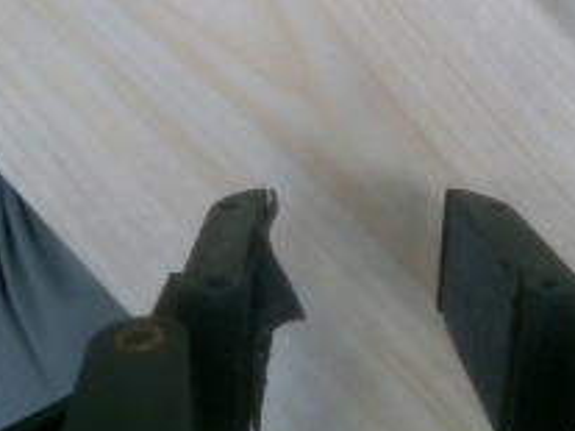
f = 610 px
Give the depth of the spot at pixel (68,134) relative to the camera. Give it in millimeters. A rough figure will do. Number only.
Answer: 131
Give the depth of the spot at pixel (334,323) relative to the camera. Give it in millimeters. A rough figure will do. Number only.
Answer: 130
Give the depth of the spot at pixel (87,171) relative to the camera. Give it in millimeters. A rough figure will do. Number only.
Answer: 132
Give the depth of the spot at pixel (406,168) relative to the camera. Give it in millimeters. A rough figure will do. Number only.
Answer: 121
Give the depth of the spot at pixel (59,335) relative to the camera. Give it in millimeters. A rough figure will do. Number only.
Answer: 188
Give the depth of the spot at pixel (301,132) relative to the camera. Give it in millimeters. A rough figure will do. Number only.
Answer: 123
